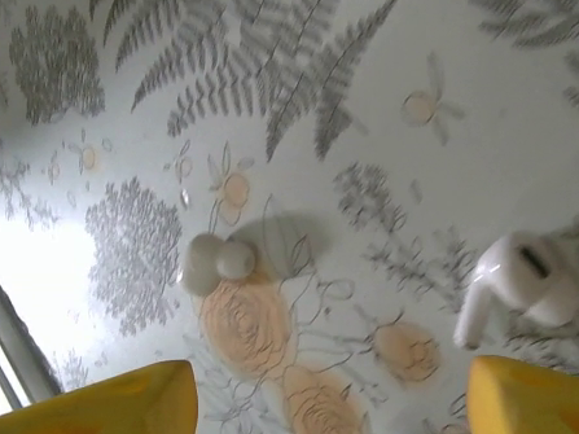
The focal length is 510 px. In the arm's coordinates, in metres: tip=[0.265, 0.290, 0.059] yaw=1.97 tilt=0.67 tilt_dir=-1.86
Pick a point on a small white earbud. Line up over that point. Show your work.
Small white earbud: at (522, 279)
Spot straight below the gripper: (425, 317)
Offset right in the picture ~ 0.026 m
Offset up in the picture ~ 0.014 m
Picture right, in the arm's axes = (cos(yaw), sin(yaw)) = (cos(1.97), sin(1.97)) = (-0.389, 0.921)
Picture up, in the arm's axes = (-sin(yaw), cos(yaw)) = (-0.921, -0.389)
Move = offset right * picture right + offset up * picture up = 0.026 * (-0.389, 0.921) + 0.014 * (-0.921, -0.389) = (-0.023, 0.018) m
New position = tip + move = (0.265, 0.290) + (-0.023, 0.018) = (0.242, 0.308) m
Distance to move = sqrt((-0.023)**2 + 0.018**2) = 0.029 m
Lined up before the move (within 0.02 m)? 0.029 >= 0.02, so no
